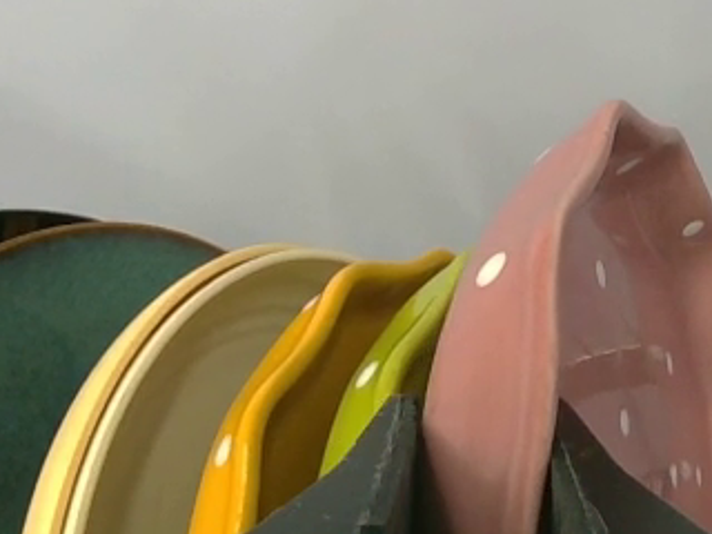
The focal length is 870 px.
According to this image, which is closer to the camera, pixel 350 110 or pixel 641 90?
pixel 641 90

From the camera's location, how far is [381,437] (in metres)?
0.121

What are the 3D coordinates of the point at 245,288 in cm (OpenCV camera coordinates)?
(-2.9, 0.6, 24.0)

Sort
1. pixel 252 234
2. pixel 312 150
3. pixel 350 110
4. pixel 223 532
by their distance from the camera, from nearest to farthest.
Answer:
1. pixel 223 532
2. pixel 350 110
3. pixel 312 150
4. pixel 252 234

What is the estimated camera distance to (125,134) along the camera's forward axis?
1.928 ft

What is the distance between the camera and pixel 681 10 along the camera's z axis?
1.321ft

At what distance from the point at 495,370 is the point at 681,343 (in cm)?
11.9

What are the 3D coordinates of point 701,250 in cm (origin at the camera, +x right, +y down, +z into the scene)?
(8.9, -0.5, 21.6)

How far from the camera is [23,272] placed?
265mm

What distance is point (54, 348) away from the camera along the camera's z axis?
0.900 feet

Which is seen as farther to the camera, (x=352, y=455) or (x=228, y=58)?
(x=228, y=58)

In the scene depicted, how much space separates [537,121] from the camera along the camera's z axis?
18.75 inches

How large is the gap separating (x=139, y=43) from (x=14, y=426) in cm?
31.5

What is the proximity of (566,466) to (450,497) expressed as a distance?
0.057 feet

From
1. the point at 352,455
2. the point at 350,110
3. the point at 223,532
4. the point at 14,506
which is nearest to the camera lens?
the point at 352,455

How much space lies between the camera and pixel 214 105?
0.544 metres

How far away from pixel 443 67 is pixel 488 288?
1.181ft

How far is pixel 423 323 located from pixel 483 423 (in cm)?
7.6

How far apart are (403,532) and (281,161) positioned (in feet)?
1.519

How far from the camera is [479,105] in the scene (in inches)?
18.95

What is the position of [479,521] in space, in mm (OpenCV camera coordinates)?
(16, 33, 109)

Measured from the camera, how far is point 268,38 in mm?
495

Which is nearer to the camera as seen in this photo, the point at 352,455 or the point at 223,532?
the point at 352,455
